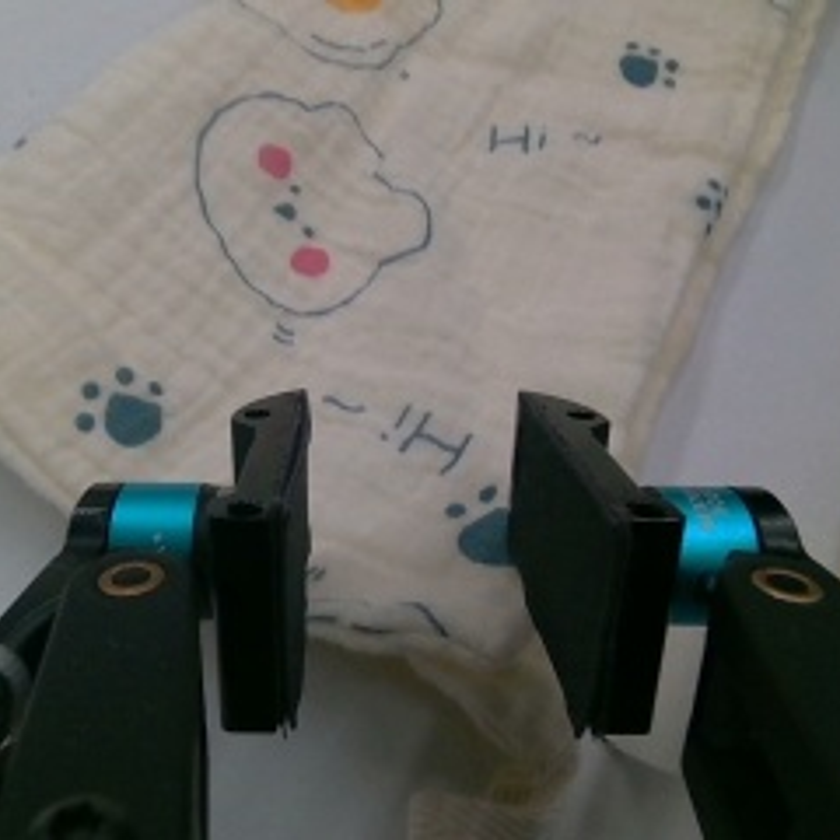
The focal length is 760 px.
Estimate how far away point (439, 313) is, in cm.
15.9
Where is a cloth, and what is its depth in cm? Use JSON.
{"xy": [386, 204], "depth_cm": 17.6}
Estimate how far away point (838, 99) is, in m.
0.20
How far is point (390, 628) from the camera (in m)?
0.12
